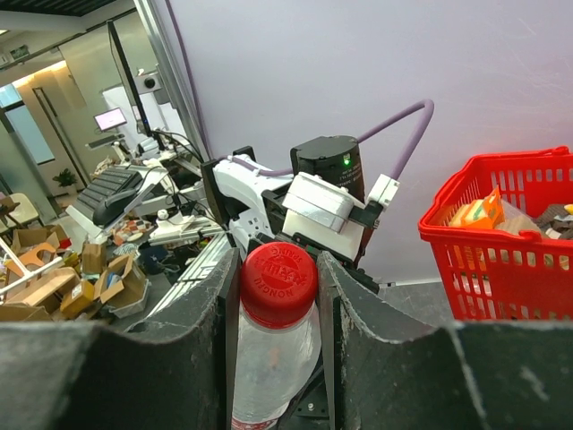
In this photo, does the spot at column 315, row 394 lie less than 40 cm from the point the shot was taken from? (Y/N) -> N
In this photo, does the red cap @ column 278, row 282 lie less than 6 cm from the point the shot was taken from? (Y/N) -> N
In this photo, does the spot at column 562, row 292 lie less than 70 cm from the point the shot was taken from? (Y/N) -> Y
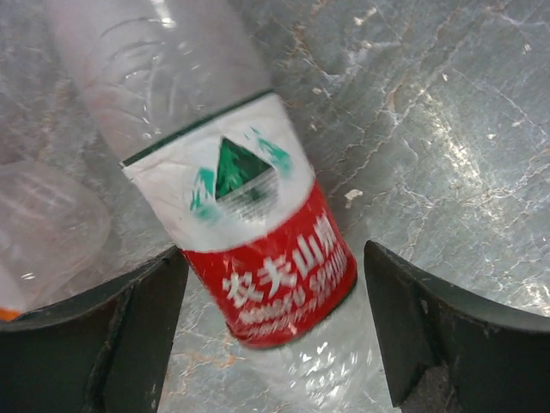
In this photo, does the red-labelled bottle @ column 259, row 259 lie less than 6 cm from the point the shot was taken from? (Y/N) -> N
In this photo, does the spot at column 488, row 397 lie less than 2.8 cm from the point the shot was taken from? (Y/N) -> N
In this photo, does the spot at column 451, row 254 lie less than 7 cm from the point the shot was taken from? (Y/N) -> N
